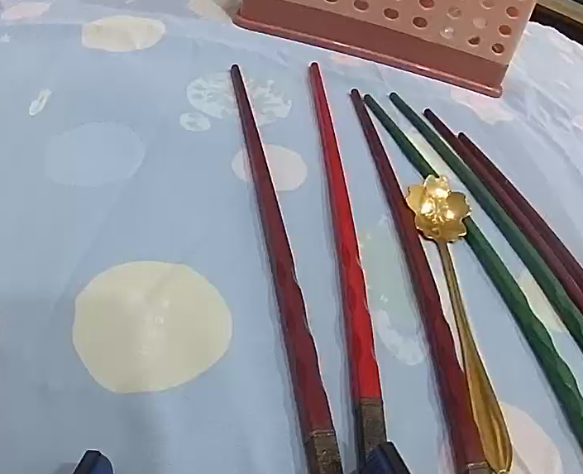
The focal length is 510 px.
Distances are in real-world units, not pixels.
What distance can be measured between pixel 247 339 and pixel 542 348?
10.4 centimetres

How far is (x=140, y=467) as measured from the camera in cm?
11.1

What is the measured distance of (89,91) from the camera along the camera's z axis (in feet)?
0.73

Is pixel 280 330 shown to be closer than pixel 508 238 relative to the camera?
Yes

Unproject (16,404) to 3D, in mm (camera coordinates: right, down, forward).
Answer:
(-72, 42, 114)

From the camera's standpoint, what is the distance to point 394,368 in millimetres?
148

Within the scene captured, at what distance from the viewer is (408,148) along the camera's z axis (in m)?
0.23

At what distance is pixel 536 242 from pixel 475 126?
0.09 meters

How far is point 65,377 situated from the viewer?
0.404ft

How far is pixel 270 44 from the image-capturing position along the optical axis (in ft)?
0.94

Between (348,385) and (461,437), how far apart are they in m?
0.04

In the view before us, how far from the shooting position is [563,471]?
0.13m

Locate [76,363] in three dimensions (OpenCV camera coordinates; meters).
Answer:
(-0.059, 0.033, 0.127)

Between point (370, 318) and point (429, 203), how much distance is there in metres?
0.06

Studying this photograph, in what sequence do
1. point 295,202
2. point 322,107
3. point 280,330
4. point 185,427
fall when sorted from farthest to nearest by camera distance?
point 322,107
point 295,202
point 280,330
point 185,427

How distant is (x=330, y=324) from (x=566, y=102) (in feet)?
1.02

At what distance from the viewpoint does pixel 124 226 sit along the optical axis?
0.17 meters

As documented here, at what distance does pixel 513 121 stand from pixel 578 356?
0.17 metres

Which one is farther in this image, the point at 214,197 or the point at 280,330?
the point at 214,197

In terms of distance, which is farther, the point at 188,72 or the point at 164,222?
the point at 188,72

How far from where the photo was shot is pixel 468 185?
0.23 m

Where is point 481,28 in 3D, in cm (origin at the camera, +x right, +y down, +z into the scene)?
(12.2, -13.6, 29.1)

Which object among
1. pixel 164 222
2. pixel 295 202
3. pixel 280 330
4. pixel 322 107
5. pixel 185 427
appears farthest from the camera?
pixel 322 107
